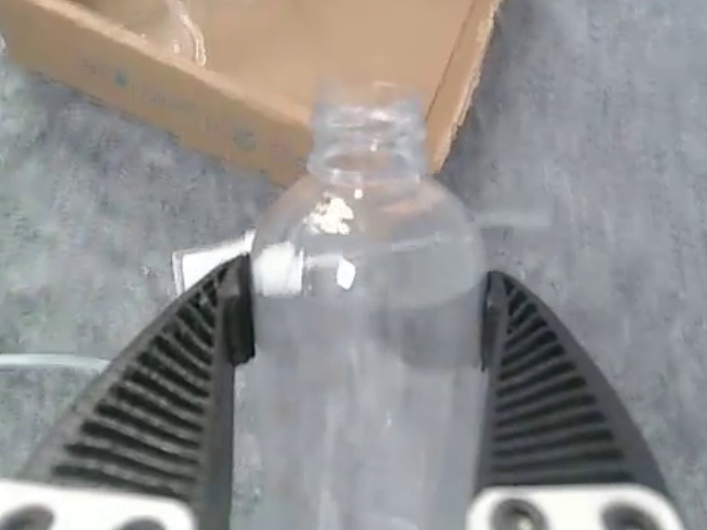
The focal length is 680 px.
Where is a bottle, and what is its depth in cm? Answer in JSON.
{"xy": [364, 390], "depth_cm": 13.0}
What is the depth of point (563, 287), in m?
0.274
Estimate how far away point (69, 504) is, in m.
0.074
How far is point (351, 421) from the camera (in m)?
0.132
